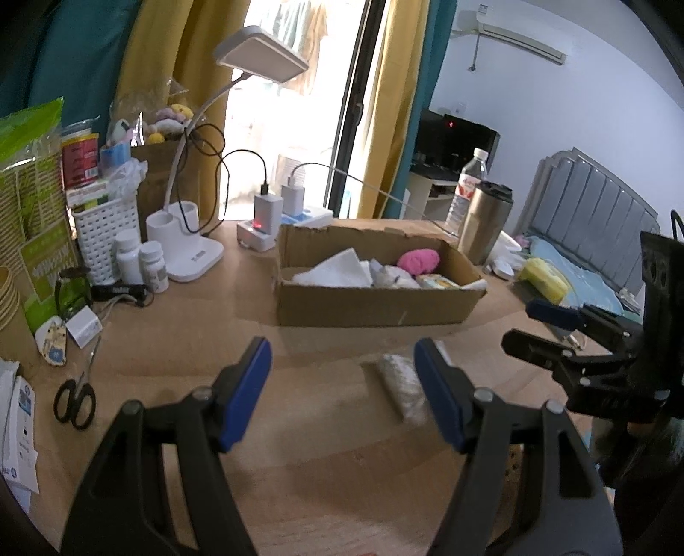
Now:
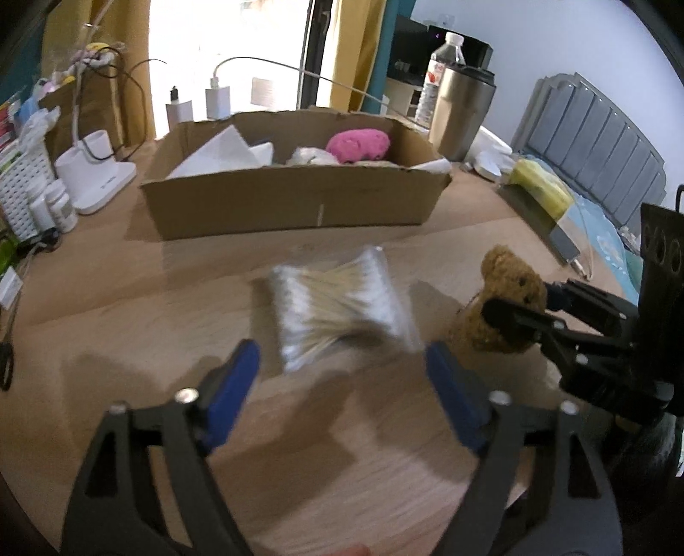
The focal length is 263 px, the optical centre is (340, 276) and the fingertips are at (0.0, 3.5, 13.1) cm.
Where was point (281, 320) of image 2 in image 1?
[399, 388]
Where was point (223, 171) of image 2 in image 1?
[351, 287]
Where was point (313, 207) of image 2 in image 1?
[399, 313]
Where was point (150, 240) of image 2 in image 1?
[264, 323]
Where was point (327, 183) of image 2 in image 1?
[413, 300]
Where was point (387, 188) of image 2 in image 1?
[446, 301]
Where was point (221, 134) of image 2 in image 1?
[341, 254]
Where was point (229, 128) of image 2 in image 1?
[349, 251]
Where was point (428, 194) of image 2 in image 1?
[470, 303]
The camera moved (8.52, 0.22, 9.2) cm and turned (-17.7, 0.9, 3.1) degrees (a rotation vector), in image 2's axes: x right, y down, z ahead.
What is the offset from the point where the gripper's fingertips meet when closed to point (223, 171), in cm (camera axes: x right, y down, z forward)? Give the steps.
Same point in image 1: (351, 287)
Lens distortion: too large to triangulate
Depth: about 15.3 cm
Right of the camera: about -7.8 cm
Down from the camera: about -7.0 cm
Offset = (right, down, depth) - fingertips = (-7.8, -7.0, 15.3) - (0.0, 3.5, 13.1) = (-7.8, -10.5, 2.2) cm
If I closed now, would that point be between the fingertips? no
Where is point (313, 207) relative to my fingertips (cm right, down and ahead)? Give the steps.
Same point in image 1: (399, 313)
Lens distortion: small
Without the rotation = (399, 313) rotated by (17.7, -0.9, -3.1) degrees = (395, 228)
Parallax in x = 395 - 313 = 82 px
Pixels from centre = 395 - 340 = 55 px
Depth = (focal length * move right - pixels from centre * move ahead) / parallax = (263 * 8.52 - 55 * 9.2) / 82 = (2240.76 - 506) / 82 = 1734.76 / 82 = 21.2 cm
Right of the camera: about -2.2 cm
Down from the camera: about -5.7 cm
Offset = (right, down, depth) - fingertips = (-2.2, -5.7, 21.2) - (0.0, 3.5, 13.1) = (-2.2, -9.2, 8.1) cm
If I closed now, would that point be between the fingertips? no
